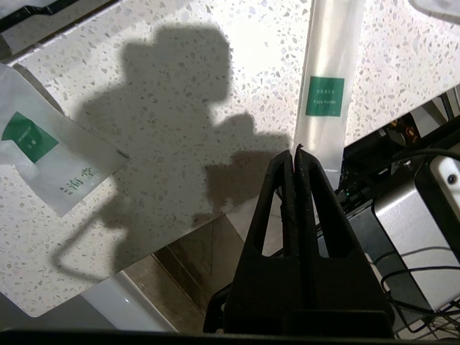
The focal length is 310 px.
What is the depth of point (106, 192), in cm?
24.0
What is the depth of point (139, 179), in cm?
24.0
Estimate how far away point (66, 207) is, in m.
0.224
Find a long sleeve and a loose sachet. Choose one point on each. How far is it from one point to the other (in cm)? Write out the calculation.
Long sleeve: at (327, 81), depth ~ 22.3 cm
Loose sachet: at (32, 144), depth ~ 19.5 cm
Difference in the image plane ~ 19.8 cm
Depth difference = 22.3 - 19.5 = 2.8 cm
Straight-line distance = sqrt(difference in the image plane**2 + depth difference**2) = sqrt(19.8**2 + 2.8**2) = 20.0 cm
